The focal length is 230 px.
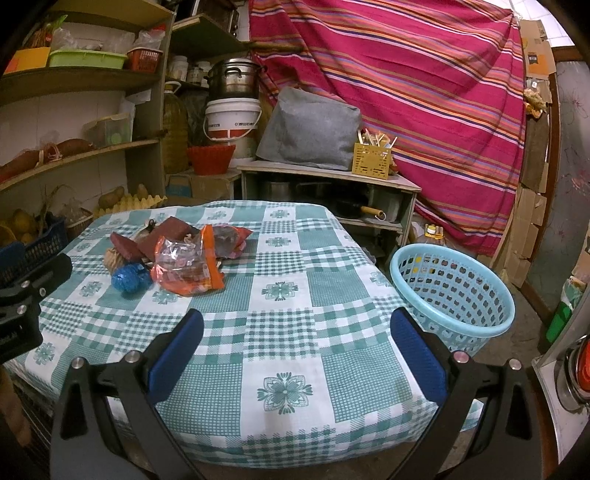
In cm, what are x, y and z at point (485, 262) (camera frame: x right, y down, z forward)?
(137.9, 14.5, 122.0)

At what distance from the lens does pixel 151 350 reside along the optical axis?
67mm

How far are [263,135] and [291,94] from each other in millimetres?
261

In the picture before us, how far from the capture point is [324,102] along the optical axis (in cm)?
83.9

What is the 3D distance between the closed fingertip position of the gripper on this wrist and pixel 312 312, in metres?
0.149

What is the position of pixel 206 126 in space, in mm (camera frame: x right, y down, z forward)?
(-478, -616, 1033)

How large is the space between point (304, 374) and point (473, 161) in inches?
56.85

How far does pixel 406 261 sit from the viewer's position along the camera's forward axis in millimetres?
392

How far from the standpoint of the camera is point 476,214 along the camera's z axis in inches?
43.74

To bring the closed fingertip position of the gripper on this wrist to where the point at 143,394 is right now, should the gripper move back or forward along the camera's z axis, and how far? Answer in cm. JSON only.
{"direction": "back", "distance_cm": 8.3}

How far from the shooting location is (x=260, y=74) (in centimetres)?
96.6

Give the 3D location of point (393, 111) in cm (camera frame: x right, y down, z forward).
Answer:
(51.2, -68.9, 97.2)

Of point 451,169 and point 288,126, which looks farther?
point 451,169

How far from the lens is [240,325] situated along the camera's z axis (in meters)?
0.239

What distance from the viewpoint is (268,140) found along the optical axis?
3.416ft

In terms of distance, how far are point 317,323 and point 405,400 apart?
0.135m

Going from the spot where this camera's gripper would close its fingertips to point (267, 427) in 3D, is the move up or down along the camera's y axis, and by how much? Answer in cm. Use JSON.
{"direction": "down", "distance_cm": 11.2}

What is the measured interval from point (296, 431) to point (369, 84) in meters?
1.316

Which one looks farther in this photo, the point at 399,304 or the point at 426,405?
the point at 399,304

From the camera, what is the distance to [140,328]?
213 millimetres

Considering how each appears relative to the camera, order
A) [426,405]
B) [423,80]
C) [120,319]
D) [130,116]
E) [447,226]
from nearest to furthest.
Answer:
1. [426,405]
2. [120,319]
3. [130,116]
4. [423,80]
5. [447,226]

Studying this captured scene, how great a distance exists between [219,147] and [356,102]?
2.413 feet

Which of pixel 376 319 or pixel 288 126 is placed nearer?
pixel 376 319

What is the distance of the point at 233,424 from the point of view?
0.136 m

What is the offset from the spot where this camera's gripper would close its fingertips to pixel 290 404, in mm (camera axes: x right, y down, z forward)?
(-6, 101, 29)

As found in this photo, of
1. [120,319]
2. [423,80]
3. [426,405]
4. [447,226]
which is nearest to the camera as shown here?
[426,405]

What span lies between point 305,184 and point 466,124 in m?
1.036
